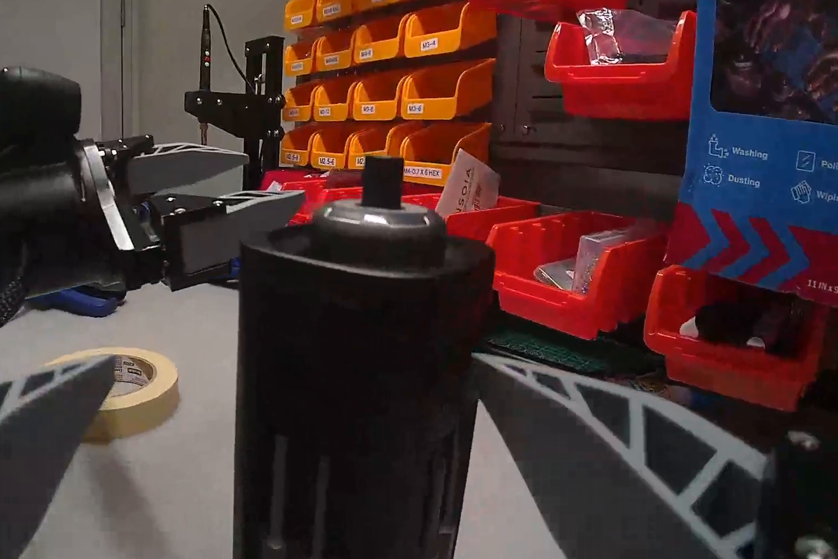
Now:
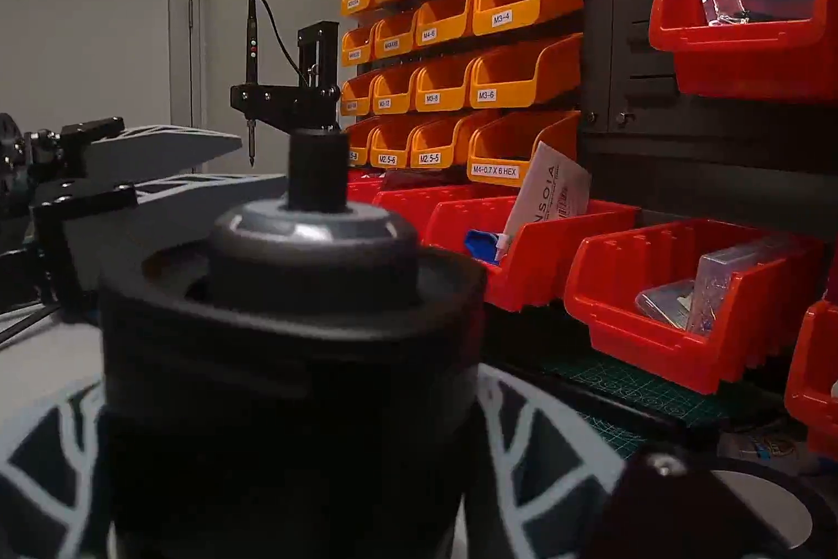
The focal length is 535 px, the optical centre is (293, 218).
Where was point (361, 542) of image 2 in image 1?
moved
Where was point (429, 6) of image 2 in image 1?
[366, 28]
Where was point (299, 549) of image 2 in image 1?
moved
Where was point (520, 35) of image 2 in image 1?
[444, 59]
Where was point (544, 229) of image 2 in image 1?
[464, 219]
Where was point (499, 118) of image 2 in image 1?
[425, 128]
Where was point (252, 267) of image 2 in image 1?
moved
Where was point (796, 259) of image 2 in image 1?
[656, 239]
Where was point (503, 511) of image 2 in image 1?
on the gripper
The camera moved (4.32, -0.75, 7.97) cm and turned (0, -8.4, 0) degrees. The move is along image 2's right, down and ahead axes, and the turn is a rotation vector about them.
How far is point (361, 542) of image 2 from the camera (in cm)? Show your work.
Match in image 1: it moved, so can't triangulate
Depth by eye ≈ 7.3 cm
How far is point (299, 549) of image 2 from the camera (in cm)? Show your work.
Match in image 1: it moved, so can't triangulate
Depth by eye ≈ 7.2 cm
